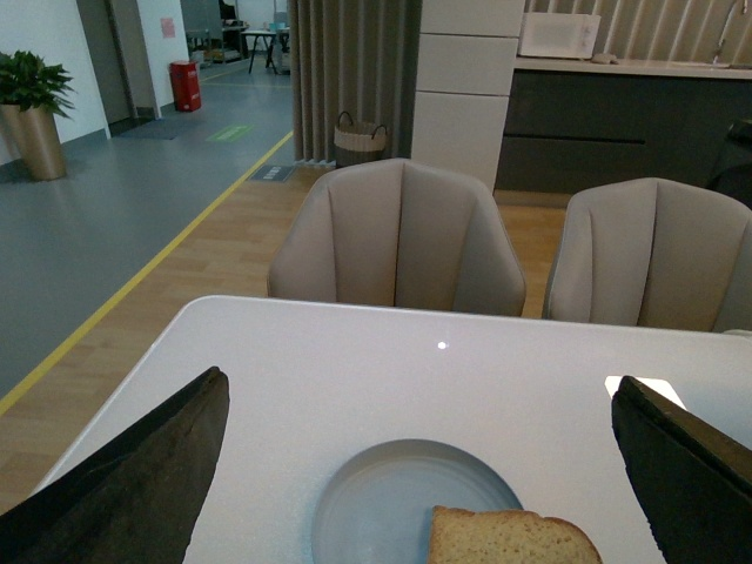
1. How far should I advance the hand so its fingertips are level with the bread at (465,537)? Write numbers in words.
Sixteen centimetres.
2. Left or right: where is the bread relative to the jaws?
Right.
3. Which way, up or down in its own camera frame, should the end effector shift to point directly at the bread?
Down.
